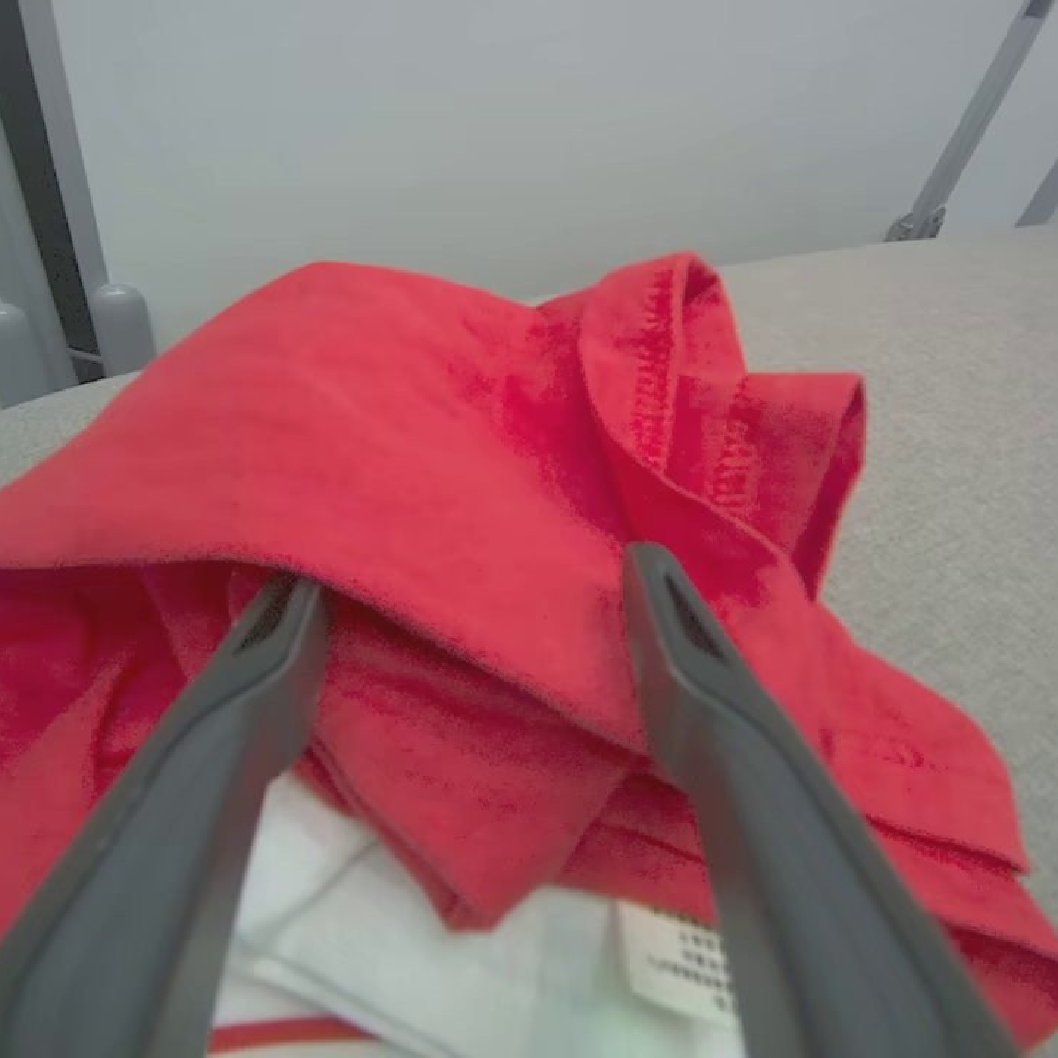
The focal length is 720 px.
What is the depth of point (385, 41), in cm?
52.3
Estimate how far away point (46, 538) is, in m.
0.11
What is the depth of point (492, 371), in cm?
14.1
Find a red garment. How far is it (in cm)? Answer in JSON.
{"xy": [413, 438], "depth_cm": 11.9}
